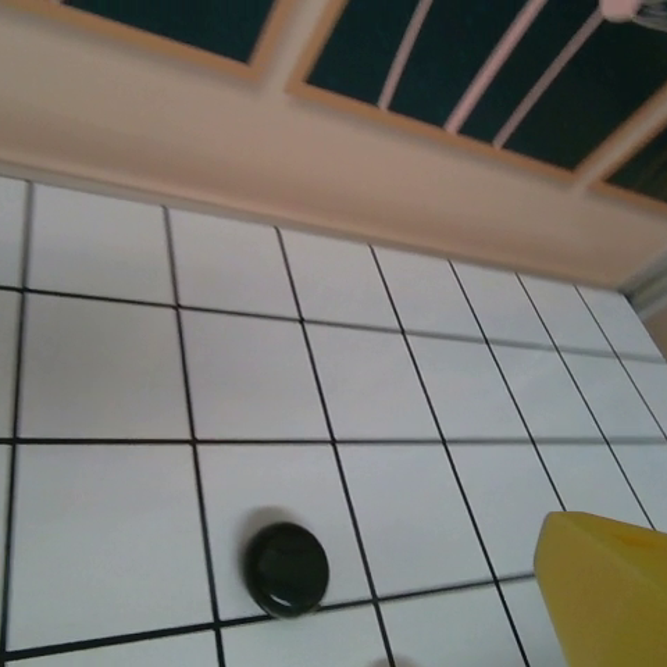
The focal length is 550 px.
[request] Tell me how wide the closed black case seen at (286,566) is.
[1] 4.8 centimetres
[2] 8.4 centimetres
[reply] 1
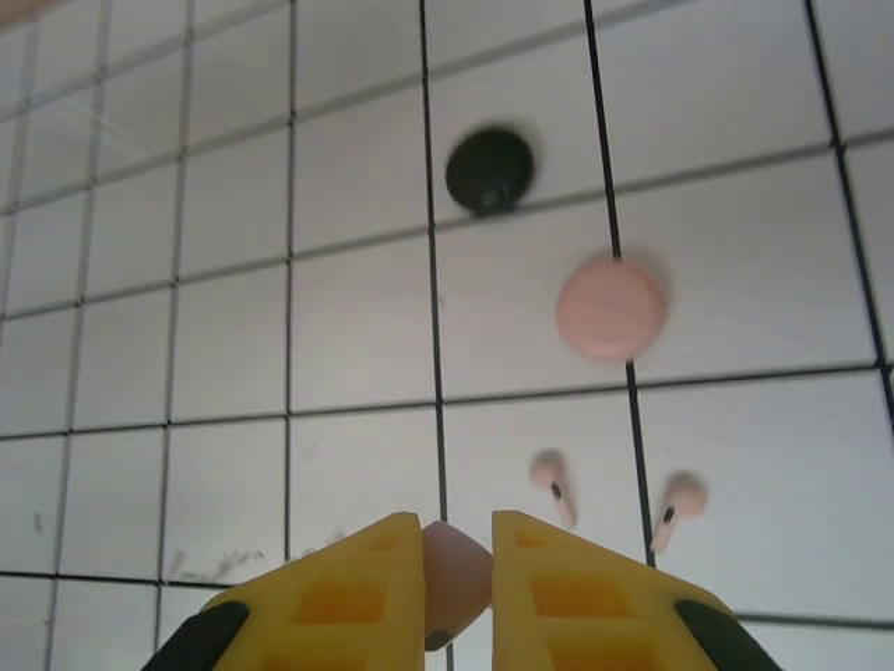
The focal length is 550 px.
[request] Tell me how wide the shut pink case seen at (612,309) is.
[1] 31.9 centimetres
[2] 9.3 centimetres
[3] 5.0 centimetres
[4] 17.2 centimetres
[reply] 3
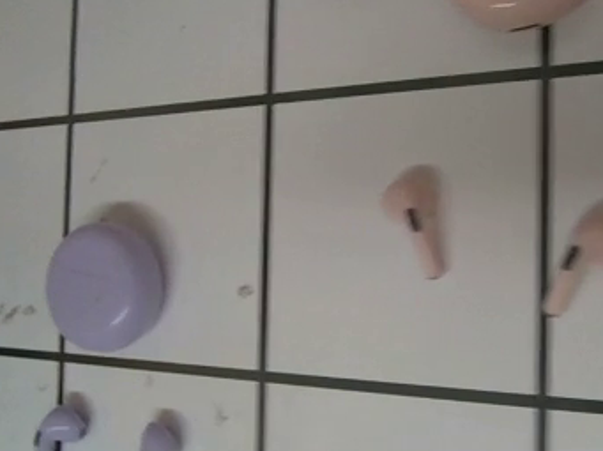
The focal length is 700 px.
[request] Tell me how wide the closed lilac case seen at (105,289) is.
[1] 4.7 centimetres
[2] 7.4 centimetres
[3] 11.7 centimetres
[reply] 1
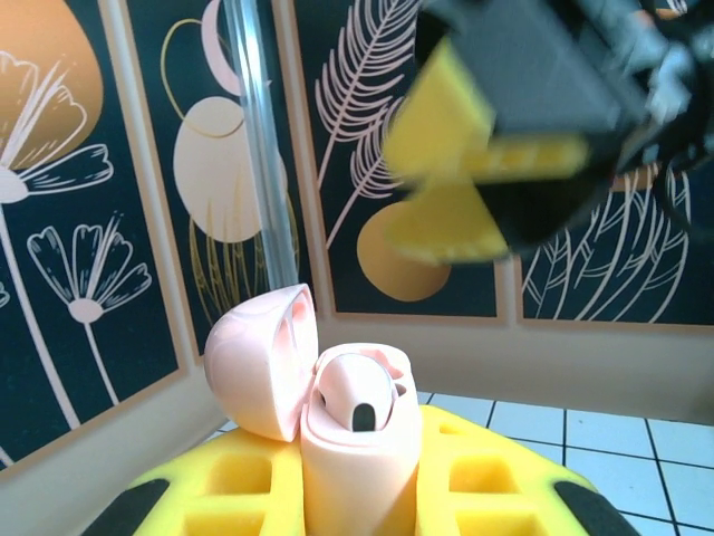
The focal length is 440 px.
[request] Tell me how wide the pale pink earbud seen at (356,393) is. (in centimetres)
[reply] 1.4 centimetres.
